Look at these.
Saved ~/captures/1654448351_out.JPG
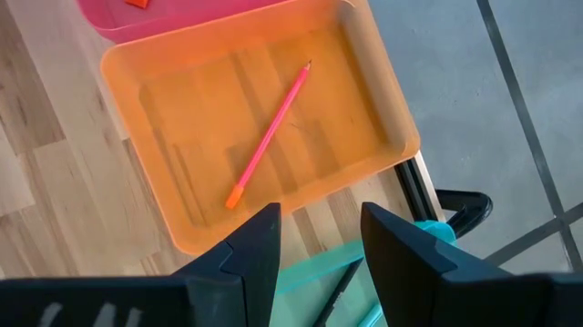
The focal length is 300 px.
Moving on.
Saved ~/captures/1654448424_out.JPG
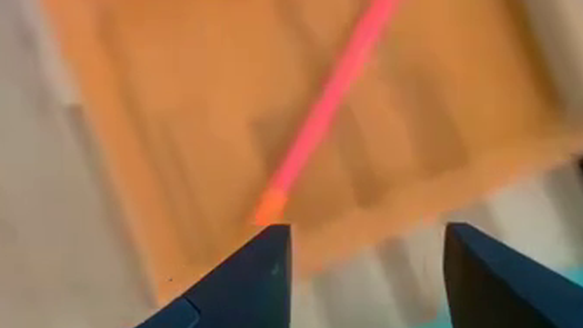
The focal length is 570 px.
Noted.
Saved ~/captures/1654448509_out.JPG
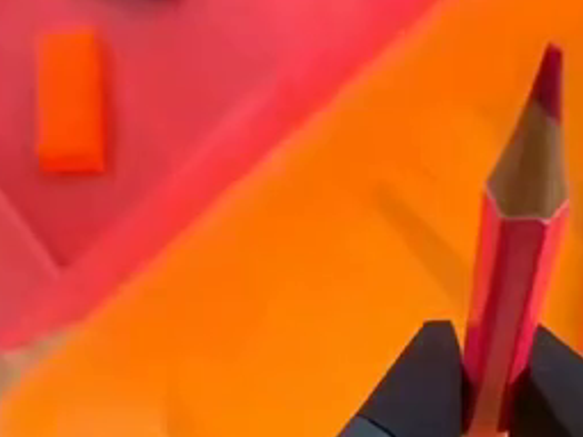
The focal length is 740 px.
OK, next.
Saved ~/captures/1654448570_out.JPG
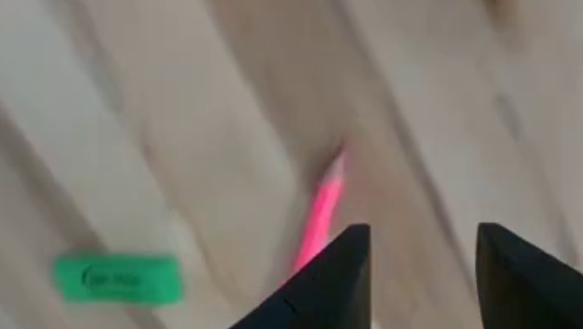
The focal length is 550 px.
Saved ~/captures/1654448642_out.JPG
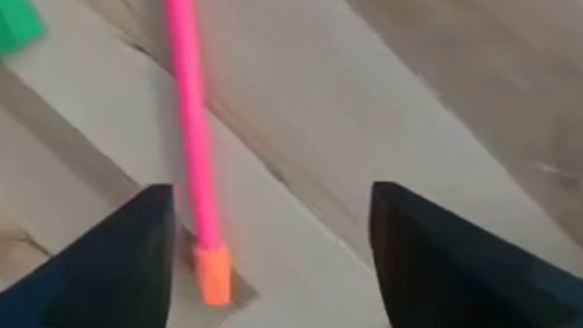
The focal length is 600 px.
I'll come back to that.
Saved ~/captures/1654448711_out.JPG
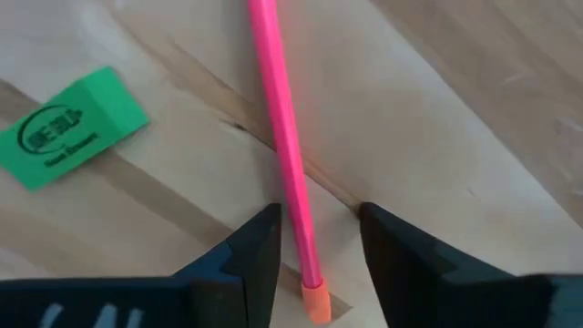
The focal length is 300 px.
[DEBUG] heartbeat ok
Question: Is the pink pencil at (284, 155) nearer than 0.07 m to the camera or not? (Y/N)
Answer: N

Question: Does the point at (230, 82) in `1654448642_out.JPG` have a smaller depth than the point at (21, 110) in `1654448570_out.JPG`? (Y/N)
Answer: Y

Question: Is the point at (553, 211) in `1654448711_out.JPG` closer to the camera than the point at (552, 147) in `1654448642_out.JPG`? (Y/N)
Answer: Y

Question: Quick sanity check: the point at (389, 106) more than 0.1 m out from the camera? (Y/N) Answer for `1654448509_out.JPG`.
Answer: Y

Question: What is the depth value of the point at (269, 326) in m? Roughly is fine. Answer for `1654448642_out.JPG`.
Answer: Around 0.22 m

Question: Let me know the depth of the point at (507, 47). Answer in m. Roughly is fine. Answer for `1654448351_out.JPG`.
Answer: Around 1.55 m

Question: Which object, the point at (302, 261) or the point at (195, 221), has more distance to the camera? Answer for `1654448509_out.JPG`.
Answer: The point at (302, 261)

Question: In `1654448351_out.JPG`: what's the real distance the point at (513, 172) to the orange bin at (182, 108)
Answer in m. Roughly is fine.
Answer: Around 1.72 m

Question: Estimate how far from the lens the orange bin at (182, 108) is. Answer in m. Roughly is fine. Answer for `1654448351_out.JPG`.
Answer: Around 0.31 m

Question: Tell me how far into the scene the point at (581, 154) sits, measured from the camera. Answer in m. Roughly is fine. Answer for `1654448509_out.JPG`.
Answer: Around 0.22 m

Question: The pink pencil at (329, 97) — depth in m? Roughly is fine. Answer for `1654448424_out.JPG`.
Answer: Around 0.33 m

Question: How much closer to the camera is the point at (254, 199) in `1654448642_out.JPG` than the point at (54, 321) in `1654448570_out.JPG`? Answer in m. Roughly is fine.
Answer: 0.07 m

